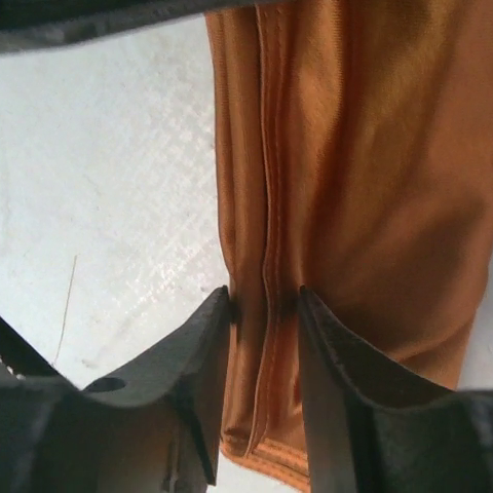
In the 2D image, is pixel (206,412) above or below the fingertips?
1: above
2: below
2
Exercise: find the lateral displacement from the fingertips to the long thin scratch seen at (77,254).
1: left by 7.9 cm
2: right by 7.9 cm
1
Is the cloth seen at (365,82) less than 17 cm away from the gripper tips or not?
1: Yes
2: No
1
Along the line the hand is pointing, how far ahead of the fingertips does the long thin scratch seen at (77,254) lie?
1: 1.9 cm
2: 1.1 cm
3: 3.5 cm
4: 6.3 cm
3
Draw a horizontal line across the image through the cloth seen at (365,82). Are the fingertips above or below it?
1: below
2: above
1
